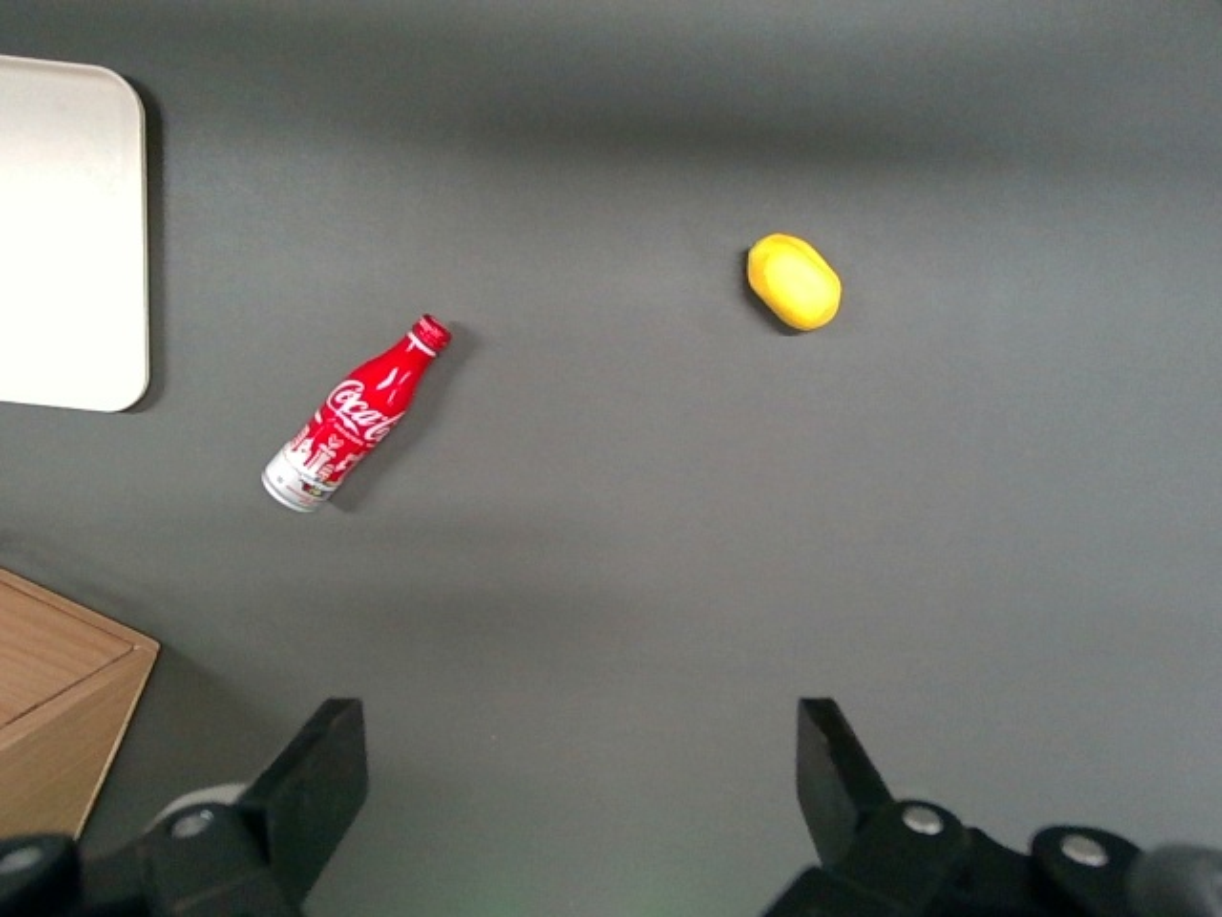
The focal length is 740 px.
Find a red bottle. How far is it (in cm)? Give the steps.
Pixel: (363, 409)
Opposite edges: (279, 500), (440, 324)
Size in the image = √((440 - 279)² + (500 - 324)²) = 239 px
Actual size ≈ 19.1 cm
Distance from the camera = focal length × actual size / size in the image = 740 × 19.1 / 239 = 59.1 cm
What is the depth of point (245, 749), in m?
0.675
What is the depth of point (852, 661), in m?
0.652
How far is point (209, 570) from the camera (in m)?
0.644
